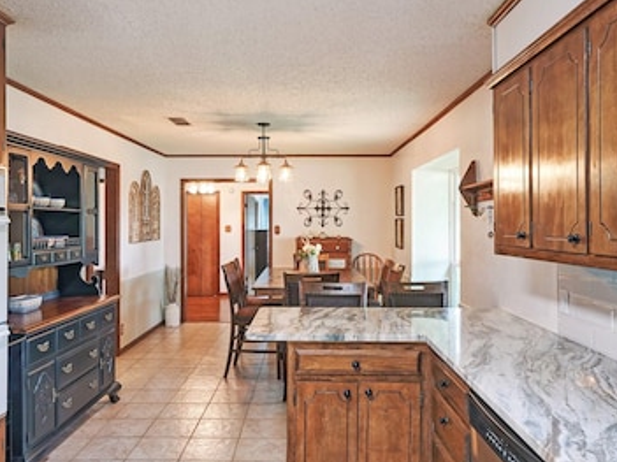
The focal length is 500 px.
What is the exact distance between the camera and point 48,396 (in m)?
3.04

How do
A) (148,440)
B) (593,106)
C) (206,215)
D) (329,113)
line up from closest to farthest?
(593,106) < (148,440) < (329,113) < (206,215)

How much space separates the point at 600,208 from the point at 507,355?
31.1 inches

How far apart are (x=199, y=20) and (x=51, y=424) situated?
2.53 m

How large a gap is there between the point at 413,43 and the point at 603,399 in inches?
78.4

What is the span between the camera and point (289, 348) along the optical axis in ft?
7.89

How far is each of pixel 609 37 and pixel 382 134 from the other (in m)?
4.06

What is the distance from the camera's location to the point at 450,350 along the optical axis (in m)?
2.08

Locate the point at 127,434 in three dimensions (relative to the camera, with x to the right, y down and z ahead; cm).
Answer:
(-123, 139, 341)

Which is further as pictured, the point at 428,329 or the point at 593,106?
the point at 428,329

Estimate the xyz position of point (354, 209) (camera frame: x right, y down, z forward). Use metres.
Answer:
(0.64, -0.30, 6.97)

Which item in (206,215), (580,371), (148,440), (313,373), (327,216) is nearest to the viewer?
(580,371)

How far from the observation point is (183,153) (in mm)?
6794

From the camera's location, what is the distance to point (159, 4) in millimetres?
2241

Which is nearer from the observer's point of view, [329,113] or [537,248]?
[537,248]

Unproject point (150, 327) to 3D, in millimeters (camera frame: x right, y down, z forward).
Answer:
(-2020, 1238, 6404)

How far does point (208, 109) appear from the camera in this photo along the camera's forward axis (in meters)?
4.24

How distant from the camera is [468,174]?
3.51m

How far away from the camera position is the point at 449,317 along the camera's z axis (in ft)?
9.36

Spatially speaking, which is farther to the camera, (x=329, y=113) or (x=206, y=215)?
(x=206, y=215)

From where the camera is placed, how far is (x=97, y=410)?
3845 millimetres

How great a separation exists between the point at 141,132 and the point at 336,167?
2729 mm

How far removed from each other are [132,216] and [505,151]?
4.53 meters
